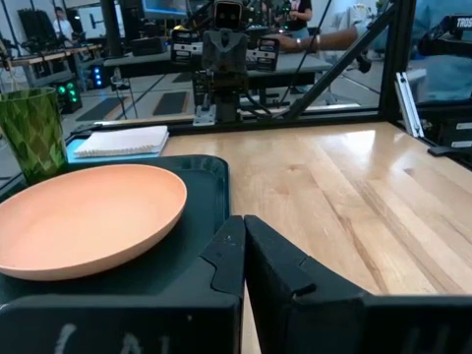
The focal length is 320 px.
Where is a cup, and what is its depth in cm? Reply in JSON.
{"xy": [27, 107], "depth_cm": 44.1}
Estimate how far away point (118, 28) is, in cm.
111.9
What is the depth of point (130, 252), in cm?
31.8
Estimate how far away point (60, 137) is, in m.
0.50
